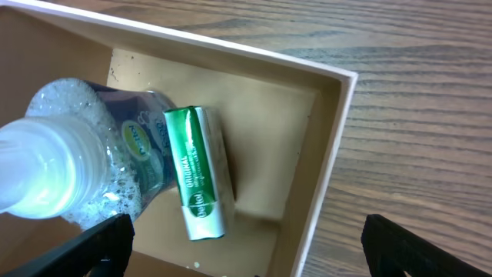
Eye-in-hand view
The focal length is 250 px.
[request] In the wrist camera's image, what's the vertical gap between the box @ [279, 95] and the gripper's pointing direction (inches)?
[reply] Up 0.7in.
[request] How much do the fingers need to go left or right to get in line with the box (inches)?
[reply] Right 1.1in.
[request] How far must you still advance to be level with the box (inches)?
[reply] 5.0in.
